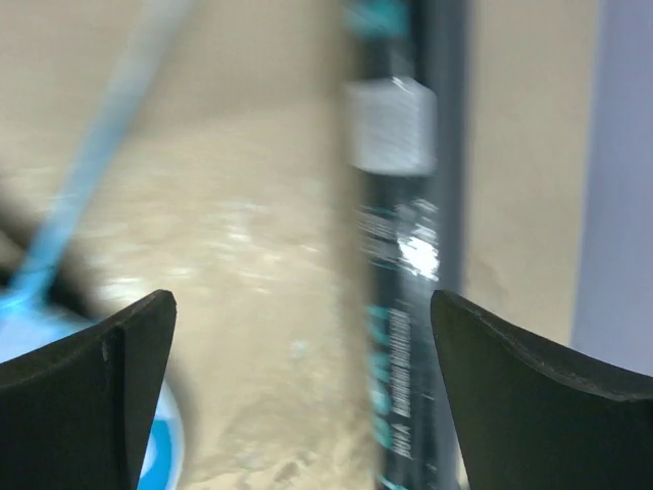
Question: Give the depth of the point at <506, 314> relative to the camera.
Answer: 14.6 in

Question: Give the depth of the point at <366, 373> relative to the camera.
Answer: 13.5 in

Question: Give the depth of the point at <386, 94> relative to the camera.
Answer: 8.4 in

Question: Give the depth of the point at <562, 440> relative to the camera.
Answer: 2.9 in

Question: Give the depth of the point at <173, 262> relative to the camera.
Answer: 10.4 in

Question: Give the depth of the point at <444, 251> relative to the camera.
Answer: 9.9 in

